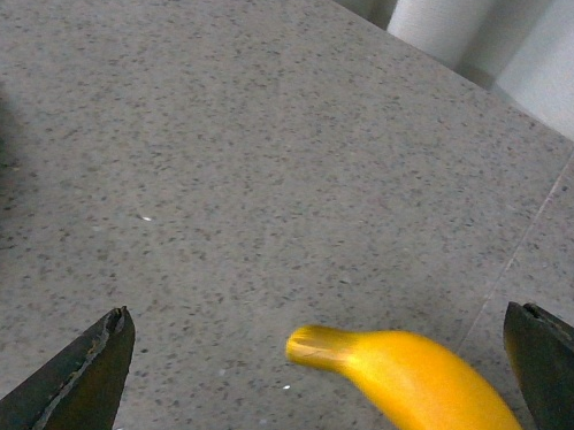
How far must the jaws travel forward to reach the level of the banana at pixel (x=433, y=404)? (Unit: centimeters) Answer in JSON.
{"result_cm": 3.4}
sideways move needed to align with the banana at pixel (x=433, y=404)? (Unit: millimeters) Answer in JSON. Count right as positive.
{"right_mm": 53}
